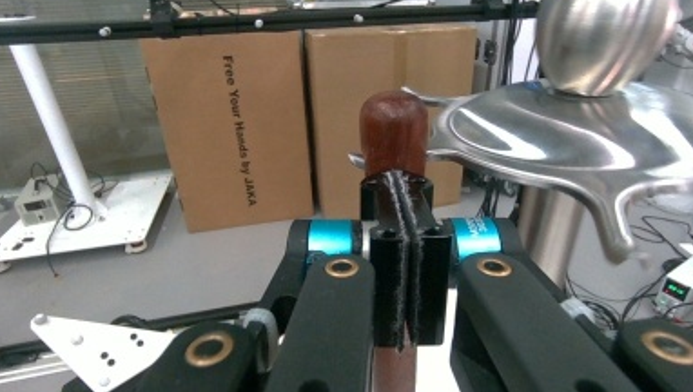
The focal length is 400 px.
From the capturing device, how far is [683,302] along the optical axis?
1.309 metres

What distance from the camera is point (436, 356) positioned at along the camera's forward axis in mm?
508

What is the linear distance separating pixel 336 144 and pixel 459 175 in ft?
2.332

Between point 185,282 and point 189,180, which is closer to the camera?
point 185,282

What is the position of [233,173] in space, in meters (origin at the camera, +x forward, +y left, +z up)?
(1.860, 0.531, 0.107)

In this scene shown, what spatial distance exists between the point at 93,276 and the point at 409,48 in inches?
65.92

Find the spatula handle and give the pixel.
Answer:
(394, 137)

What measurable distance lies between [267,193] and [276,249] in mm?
302

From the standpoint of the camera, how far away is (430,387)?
46.8 centimetres

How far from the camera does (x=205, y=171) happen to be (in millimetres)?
1828

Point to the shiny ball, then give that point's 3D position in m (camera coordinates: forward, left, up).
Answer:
[606, 28], at (0.094, -0.063, 0.041)

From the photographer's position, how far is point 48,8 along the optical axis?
6.796 feet

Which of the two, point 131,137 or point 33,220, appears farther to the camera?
point 131,137

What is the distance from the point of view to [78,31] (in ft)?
2.878

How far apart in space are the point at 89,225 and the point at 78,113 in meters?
0.830

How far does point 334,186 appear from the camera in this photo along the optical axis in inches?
75.42

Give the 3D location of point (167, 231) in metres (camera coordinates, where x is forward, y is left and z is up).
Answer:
(1.971, 0.886, -0.175)

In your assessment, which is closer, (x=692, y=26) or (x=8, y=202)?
(x=692, y=26)

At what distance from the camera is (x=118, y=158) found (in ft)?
8.209
